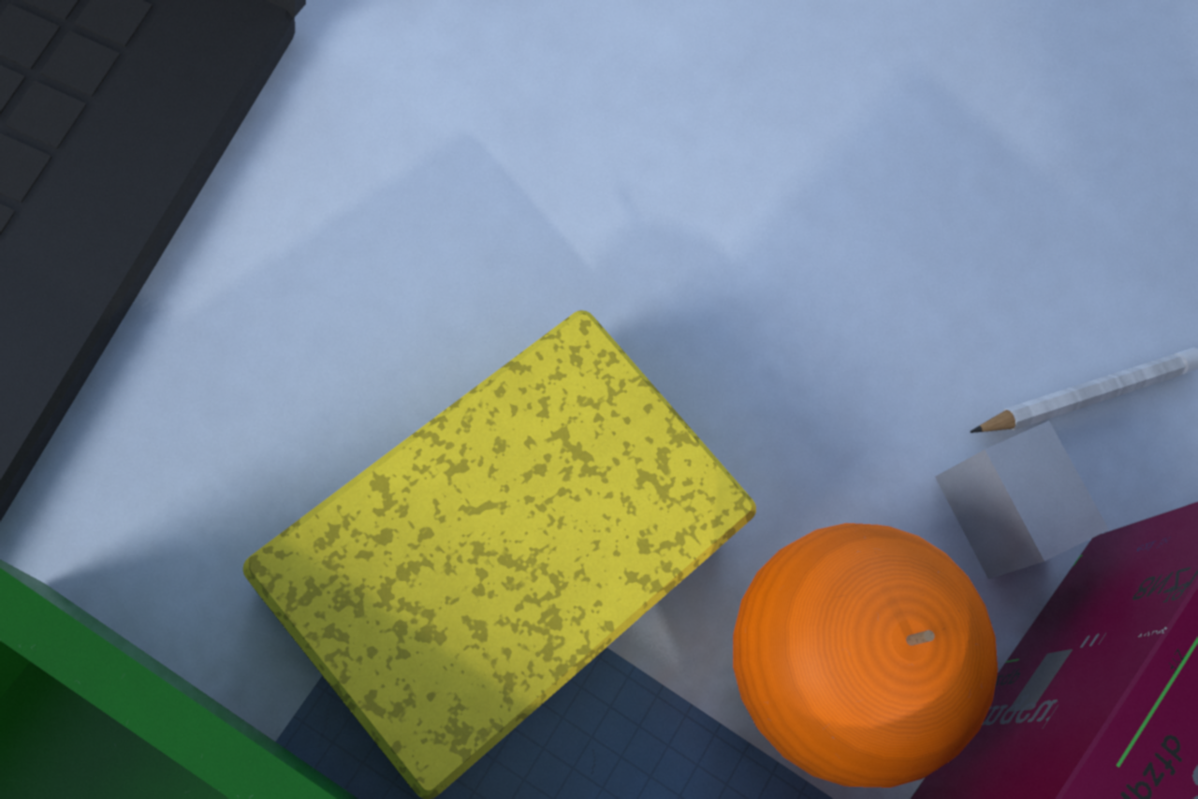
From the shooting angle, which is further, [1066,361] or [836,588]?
[1066,361]

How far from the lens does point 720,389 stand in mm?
361

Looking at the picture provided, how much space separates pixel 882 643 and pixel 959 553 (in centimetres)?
8.9

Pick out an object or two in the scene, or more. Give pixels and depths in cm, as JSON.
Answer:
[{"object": "sponge", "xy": [499, 550], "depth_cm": 30.0}]

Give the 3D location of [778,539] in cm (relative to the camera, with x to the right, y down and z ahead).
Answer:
(5.3, 4.1, 35.0)

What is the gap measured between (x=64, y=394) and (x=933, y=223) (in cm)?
27.1

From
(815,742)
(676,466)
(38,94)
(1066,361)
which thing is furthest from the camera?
(1066,361)

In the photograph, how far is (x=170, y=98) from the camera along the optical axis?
0.347 m

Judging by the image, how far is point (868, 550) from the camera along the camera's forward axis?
0.295 metres

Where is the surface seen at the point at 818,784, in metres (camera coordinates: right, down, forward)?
(0.061, 0.108, 0.331)

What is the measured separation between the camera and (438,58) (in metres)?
0.379

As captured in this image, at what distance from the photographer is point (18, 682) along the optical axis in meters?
0.302

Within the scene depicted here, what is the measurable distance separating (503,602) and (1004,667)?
154 millimetres

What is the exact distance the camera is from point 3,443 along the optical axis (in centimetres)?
31.0

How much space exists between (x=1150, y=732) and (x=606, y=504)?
138 mm

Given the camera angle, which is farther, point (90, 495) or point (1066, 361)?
point (1066, 361)

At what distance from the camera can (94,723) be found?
11.89 inches

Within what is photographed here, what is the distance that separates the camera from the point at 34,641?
0.239 metres
